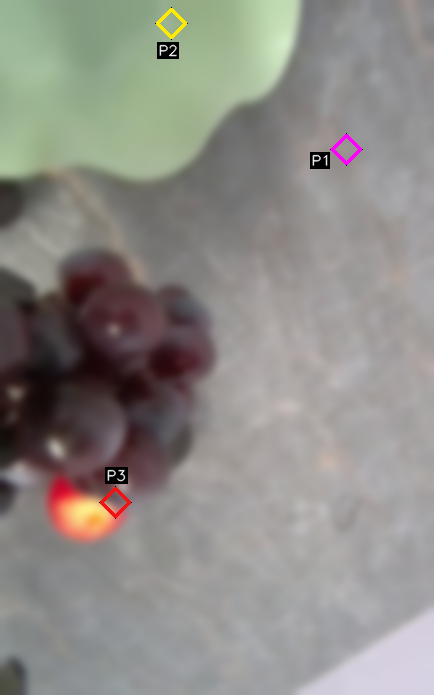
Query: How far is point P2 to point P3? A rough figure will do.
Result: Roughly 26 centimeters in a straight line.
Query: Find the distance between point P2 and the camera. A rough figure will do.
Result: Around 24 centimeters.
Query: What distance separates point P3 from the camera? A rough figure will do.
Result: Roughly 9 centimeters.
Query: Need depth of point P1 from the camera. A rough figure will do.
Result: It's 31 centimeters away.
